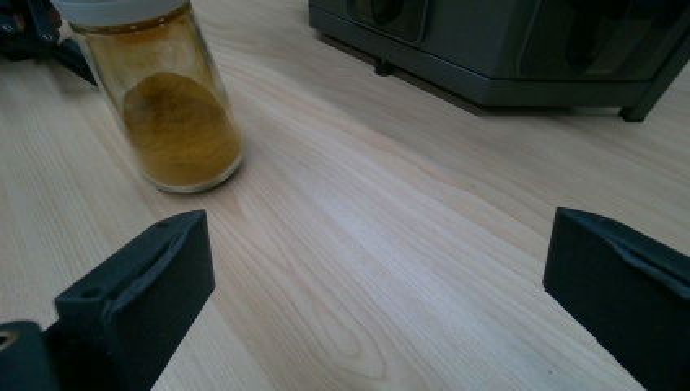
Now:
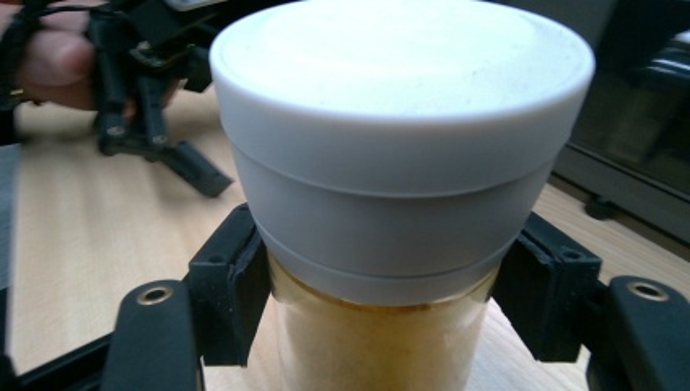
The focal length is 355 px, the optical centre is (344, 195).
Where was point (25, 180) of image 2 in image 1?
out of view
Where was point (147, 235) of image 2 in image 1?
[53, 113]
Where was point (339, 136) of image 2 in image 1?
out of view
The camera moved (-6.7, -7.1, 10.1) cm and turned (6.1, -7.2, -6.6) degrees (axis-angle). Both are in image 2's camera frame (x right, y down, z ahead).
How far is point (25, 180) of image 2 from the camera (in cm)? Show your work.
Match in image 1: out of view, so can't triangulate
Estimated depth: about 20.8 cm
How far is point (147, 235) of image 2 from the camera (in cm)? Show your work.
Match in image 1: (53, 113)
Lens distortion: small
Corrected for the turn = (53, 113) rotated by (-6.1, 7.2, 6.6) degrees = (134, 130)
Disparity in y = 130 - 235 = -105 px
Pixels from centre = 130 - 195 = -65 px
Depth = (focal length * move down - pixels from centre * move ahead) / disparity = (355 * (-7.1) - (-65) * 10.1) / (-105) = (-2520.5 - (-656.5)) / (-105) = -1864 / (-105) = 17.8 cm
